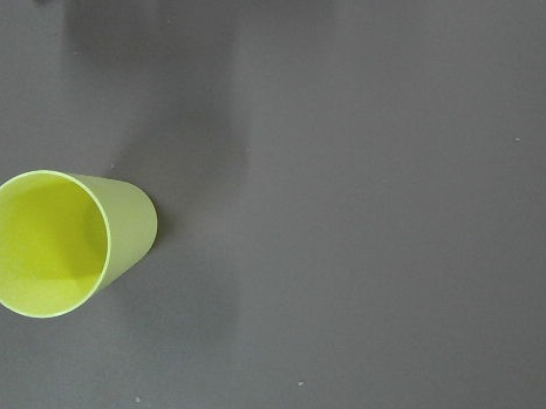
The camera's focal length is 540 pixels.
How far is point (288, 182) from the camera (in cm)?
35.5
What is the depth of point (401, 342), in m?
0.344
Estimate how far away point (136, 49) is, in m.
0.369
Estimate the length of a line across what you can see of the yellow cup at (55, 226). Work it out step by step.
Real size ≈ 7.5 cm
Opposite edges: (17, 175), (103, 289)
Size in pixels = √((103 - 17)² + (289 - 175)²) = 143 px
